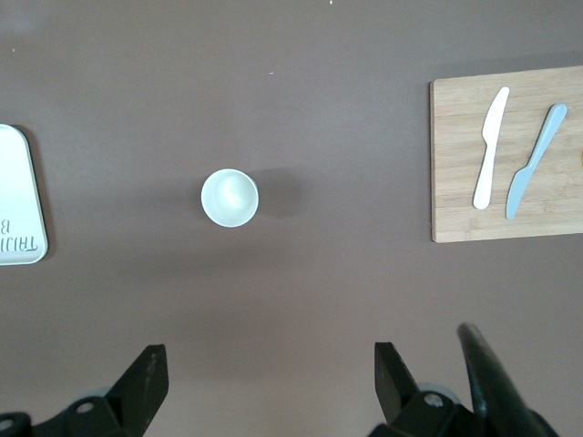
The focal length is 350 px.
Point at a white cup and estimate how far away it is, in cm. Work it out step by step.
Pixel: (230, 195)
Edges: (230, 168), (230, 227)
Size in the image = 227 - 168 = 59 px
True size ≈ 8.2 cm
Depth = focal length · true size / size in the image = 350 · 8.2 / 59 = 48.6 cm
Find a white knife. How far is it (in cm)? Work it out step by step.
Pixel: (493, 122)
Edges: (478, 209), (499, 90)
Size in the image = √((499 - 478)² + (209 - 90)²) = 121 px
True size ≈ 17.0 cm
Depth = focal length · true size / size in the image = 350 · 17.0 / 121 = 49.2 cm
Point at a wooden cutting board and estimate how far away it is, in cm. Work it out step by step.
Pixel: (551, 205)
Edges: (506, 74), (508, 236)
Size in the image = √((508 - 506)² + (236 - 74)²) = 162 px
True size ≈ 23.6 cm
Depth = focal length · true size / size in the image = 350 · 23.6 / 162 = 51.0 cm
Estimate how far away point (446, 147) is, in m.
0.512
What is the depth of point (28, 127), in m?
0.539
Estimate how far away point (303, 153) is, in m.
0.532
